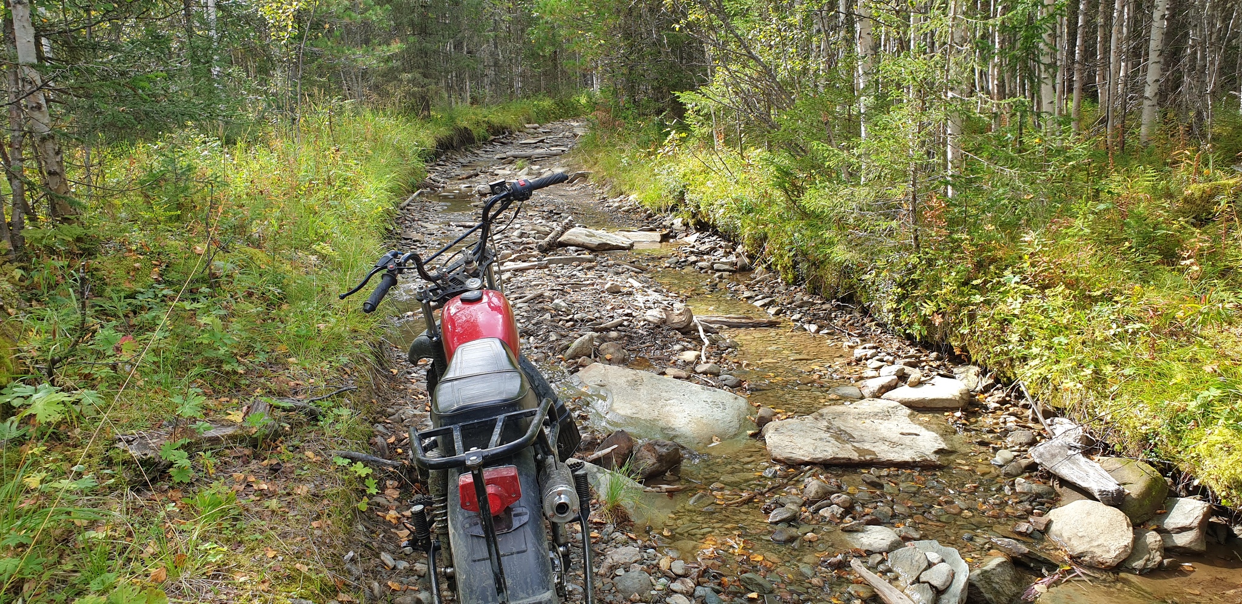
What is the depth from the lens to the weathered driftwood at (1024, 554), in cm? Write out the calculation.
Edge pixels: (991, 537), (1053, 571)
Actual size across the line of sight ~ 37.9 cm
Size in the image = sqrt((1053 - 991)**2 + (571 - 537)**2) = 71 px
Focal length ~ 650 px
Distance = focal length * actual size / size in the image = 650 * 37.9 / 71 = 347.0 cm
